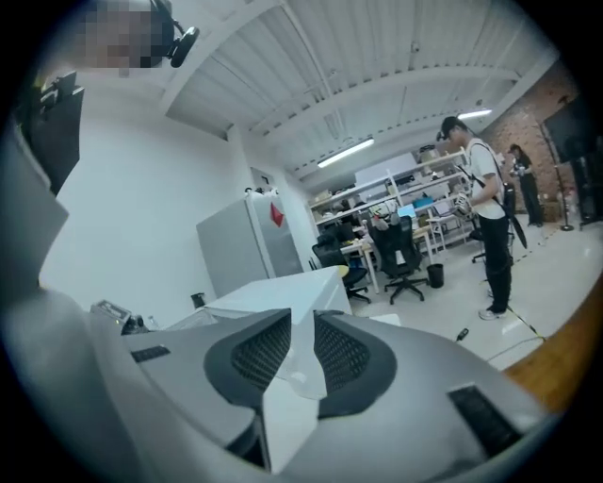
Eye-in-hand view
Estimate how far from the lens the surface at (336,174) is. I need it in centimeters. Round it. 346 cm
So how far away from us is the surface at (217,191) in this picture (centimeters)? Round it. 132 cm
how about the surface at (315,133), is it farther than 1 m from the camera yes
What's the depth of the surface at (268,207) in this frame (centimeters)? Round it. 94 cm
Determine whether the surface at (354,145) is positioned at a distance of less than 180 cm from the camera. no
